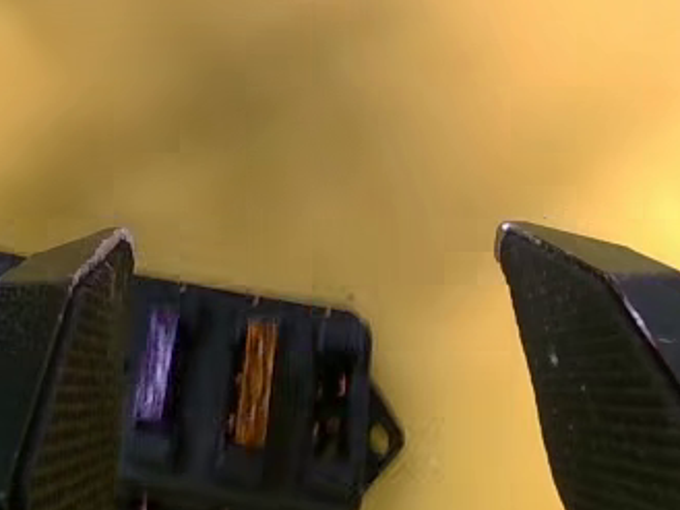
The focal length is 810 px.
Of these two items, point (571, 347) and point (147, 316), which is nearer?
point (571, 347)

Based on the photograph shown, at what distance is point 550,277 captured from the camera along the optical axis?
0.10 metres

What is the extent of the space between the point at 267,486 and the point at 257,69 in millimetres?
104

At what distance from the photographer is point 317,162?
193 millimetres

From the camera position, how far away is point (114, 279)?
104mm

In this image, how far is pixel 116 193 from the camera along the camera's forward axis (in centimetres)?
17.9

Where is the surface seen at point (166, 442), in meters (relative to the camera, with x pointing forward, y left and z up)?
(0.136, 0.029, -0.031)

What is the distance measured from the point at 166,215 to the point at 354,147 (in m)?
0.05

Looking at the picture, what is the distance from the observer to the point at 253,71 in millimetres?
199

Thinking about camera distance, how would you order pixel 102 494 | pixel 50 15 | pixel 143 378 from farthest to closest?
1. pixel 50 15
2. pixel 143 378
3. pixel 102 494

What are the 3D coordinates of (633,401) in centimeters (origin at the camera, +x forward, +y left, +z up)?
(7.6, -2.5, -1.3)

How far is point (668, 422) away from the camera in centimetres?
7.0

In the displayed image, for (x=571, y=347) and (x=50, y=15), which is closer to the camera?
(x=571, y=347)

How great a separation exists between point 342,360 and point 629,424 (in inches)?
3.09

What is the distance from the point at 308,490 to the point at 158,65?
10.8 cm

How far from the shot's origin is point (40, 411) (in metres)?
0.07

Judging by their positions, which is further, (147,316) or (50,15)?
(50,15)

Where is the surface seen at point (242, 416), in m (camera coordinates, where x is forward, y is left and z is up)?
(0.141, 0.017, -0.027)

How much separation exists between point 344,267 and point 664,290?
0.11 m

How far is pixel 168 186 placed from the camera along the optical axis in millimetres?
182

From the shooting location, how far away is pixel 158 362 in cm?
14.0

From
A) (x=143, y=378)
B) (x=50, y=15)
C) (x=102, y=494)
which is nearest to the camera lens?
(x=102, y=494)
